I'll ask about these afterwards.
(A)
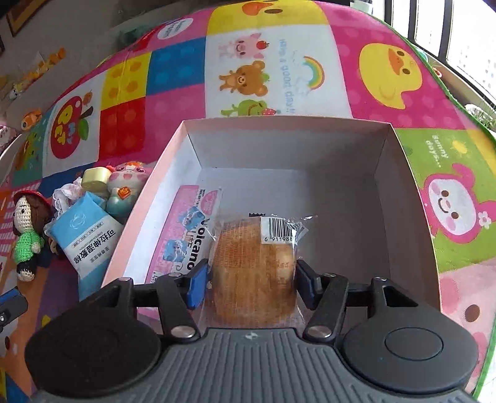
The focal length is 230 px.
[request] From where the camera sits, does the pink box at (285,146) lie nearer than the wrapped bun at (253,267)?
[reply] nope
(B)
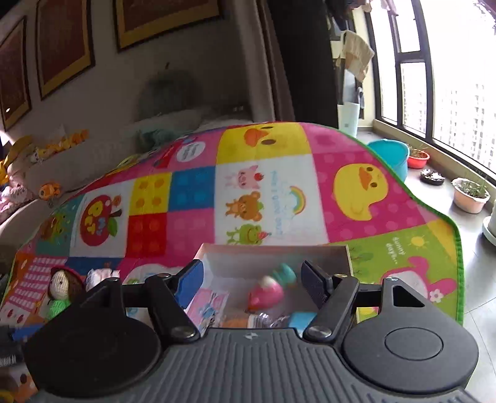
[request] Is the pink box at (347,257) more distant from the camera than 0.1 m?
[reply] yep
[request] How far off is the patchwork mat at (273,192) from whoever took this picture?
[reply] approximately 0.434 m
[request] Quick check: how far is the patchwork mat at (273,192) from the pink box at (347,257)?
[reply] approximately 0.215 m
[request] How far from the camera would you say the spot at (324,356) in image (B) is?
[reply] approximately 0.046 m
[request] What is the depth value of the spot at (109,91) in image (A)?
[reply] approximately 0.315 m
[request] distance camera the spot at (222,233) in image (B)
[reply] approximately 0.421 m
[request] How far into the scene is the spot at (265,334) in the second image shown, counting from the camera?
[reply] approximately 0.055 m
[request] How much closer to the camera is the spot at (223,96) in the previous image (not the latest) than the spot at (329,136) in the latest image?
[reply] 0.185 m
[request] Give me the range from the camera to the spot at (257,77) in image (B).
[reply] approximately 0.710 m
